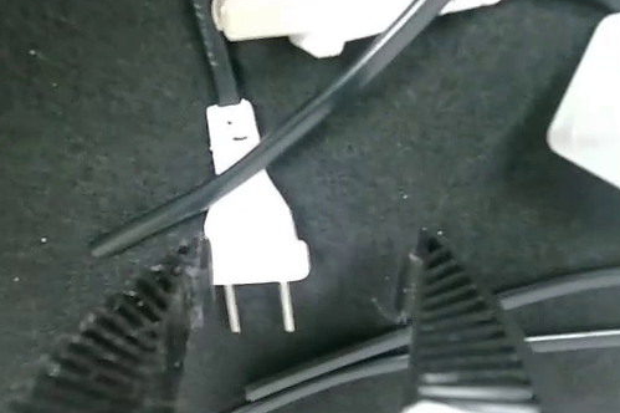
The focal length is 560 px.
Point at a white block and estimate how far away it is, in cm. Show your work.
Pixel: (609, 111)
Opposite edges: (601, 20), (601, 179)
Apparent size = 179 - 20 = 159 px
Real size ≈ 3.1 cm
Distance = focal length * real size / apparent size = 560 * 3.1 / 159 = 10.9 cm
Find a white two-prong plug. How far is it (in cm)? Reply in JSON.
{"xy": [255, 236], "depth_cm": 12.3}
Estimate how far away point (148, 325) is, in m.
0.100
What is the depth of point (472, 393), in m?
0.082
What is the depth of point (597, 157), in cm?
10.5
